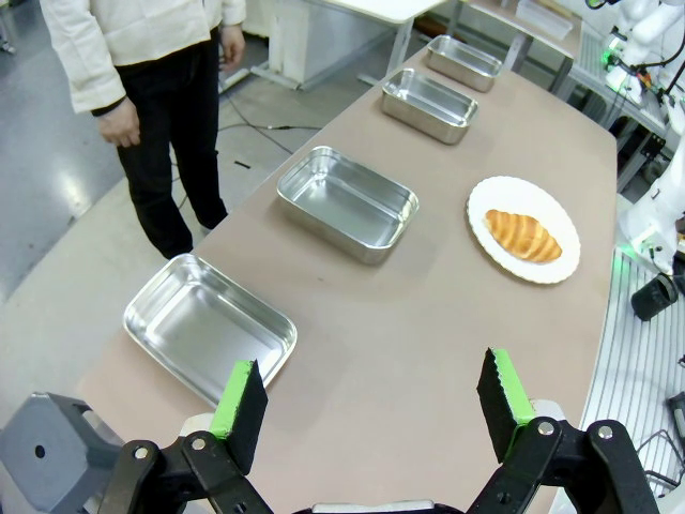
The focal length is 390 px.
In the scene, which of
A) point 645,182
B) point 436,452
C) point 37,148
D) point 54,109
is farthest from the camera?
point 645,182

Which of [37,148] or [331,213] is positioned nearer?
[331,213]

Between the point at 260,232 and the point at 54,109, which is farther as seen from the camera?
the point at 54,109

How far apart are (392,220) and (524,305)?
0.798ft

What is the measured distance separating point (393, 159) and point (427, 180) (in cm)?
7.2

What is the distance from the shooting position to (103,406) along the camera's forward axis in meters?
0.383

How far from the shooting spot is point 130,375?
40.9 cm

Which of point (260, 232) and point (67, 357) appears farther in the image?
point (67, 357)

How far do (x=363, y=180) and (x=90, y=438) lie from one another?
32.30 inches

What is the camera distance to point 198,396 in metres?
0.412

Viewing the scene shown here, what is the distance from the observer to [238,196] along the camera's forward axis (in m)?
1.726

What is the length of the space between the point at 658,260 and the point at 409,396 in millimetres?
885

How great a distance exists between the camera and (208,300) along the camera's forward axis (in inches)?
18.86

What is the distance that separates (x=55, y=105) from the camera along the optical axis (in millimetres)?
1922

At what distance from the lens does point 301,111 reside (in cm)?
208.4

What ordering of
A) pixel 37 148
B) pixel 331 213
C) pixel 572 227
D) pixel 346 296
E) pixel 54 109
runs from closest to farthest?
pixel 346 296
pixel 331 213
pixel 572 227
pixel 37 148
pixel 54 109

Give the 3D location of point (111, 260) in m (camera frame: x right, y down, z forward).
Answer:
(-0.990, -0.009, 1.468)

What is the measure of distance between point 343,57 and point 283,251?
221.8 cm

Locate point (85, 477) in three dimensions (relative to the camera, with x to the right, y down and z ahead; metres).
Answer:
(-0.562, 0.467, 0.621)

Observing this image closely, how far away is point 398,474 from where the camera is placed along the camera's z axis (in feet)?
1.309

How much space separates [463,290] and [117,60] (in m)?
0.794

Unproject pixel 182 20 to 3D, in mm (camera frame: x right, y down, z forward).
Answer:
(-335, -507, 656)

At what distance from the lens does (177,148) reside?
112.7cm
